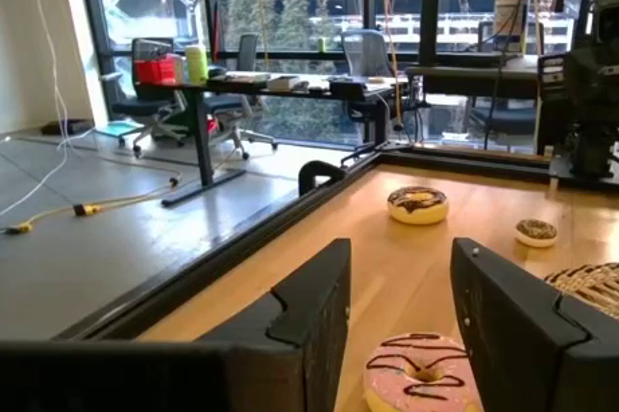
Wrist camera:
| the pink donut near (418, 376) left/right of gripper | Right. |
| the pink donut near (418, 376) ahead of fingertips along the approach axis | 5 inches. |
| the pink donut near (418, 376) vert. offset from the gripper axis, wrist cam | Down 7 inches. |
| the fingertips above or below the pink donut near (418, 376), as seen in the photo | Above. |
